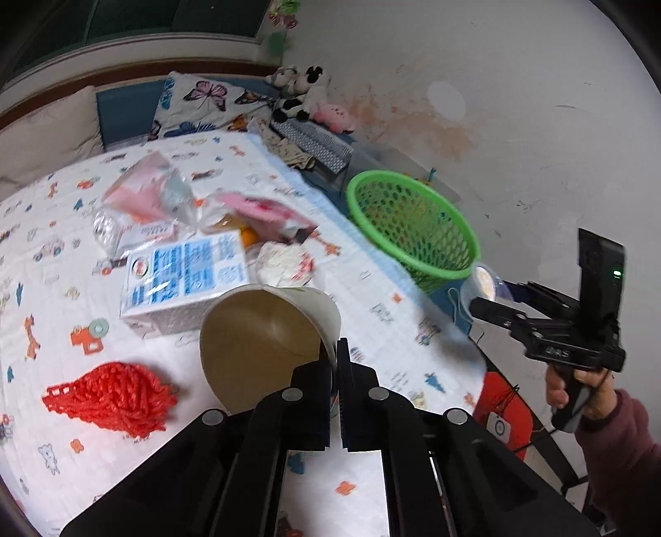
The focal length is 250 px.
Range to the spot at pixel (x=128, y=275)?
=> 15.5 cm
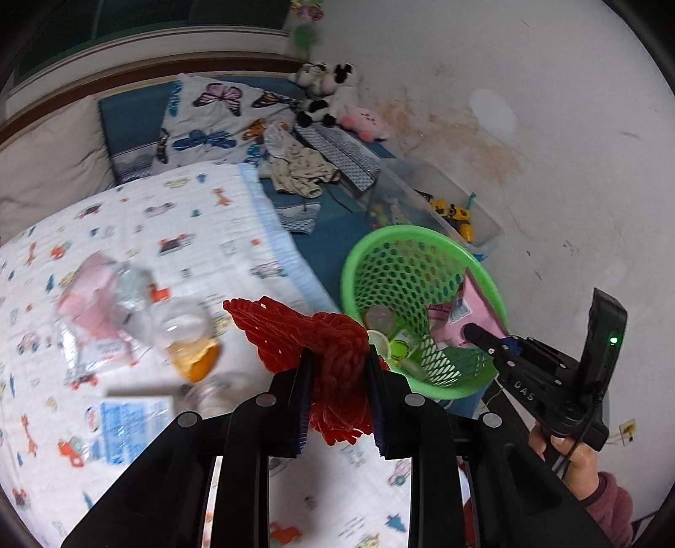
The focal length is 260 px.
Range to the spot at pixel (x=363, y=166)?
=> 92.2 cm
